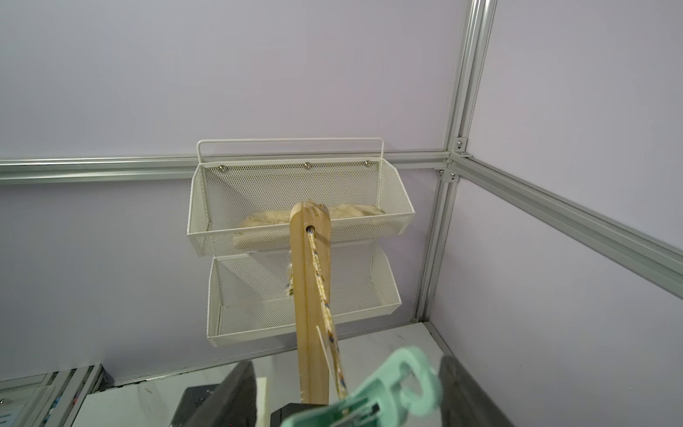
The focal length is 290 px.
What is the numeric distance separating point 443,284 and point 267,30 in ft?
2.01

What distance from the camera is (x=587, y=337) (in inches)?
15.40

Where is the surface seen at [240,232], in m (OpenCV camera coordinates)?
(-0.134, 0.023, 0.391)

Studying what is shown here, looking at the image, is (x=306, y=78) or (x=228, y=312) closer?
(x=306, y=78)

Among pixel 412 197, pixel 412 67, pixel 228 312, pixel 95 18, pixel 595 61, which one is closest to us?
pixel 595 61

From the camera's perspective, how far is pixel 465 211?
2.010ft

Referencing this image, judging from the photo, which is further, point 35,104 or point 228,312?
point 228,312

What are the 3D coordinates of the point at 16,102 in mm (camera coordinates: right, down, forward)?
(-445, -142, 399)

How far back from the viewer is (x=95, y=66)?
40.7 centimetres

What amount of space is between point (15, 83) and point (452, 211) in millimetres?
751

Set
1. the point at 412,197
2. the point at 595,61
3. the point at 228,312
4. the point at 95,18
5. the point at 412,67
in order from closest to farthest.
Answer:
the point at 595,61, the point at 95,18, the point at 412,67, the point at 228,312, the point at 412,197

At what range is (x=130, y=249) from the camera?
1.700 ft

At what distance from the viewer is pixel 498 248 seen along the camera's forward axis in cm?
53.1

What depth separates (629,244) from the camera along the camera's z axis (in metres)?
0.32

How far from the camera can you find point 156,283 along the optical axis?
55.8cm

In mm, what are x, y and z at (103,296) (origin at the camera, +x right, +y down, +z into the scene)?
(-436, 141, 541)

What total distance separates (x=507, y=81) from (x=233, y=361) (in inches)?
29.28

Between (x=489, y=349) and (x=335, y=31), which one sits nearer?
(x=335, y=31)

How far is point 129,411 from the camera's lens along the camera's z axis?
0.53 meters

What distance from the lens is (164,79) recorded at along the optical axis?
1.424ft

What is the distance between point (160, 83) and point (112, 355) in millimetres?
513

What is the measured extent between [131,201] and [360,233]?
0.38m

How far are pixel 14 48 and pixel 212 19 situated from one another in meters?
0.25
